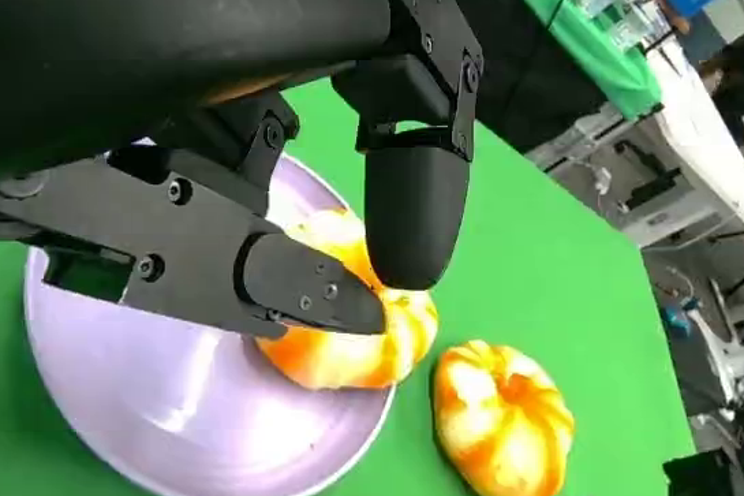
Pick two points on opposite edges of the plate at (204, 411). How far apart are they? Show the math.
Physical span ≈ 14.7 cm
Edge pixels: (32, 346), (347, 470)
Span in the image = √((347 − 32)² + (470 − 346)²) = 339 px
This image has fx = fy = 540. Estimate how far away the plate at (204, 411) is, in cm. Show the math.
Depth = focal length × physical span ÷ span in the image = 540 × 14.7 ÷ 339 = 23.4 cm
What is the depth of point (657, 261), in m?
2.81
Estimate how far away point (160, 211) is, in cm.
9.2
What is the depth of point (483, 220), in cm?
50.4
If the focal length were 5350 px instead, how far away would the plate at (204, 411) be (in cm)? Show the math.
Depth = focal length × physical span ÷ span in the image = 5350 × 14.7 ÷ 339 = 232.0 cm
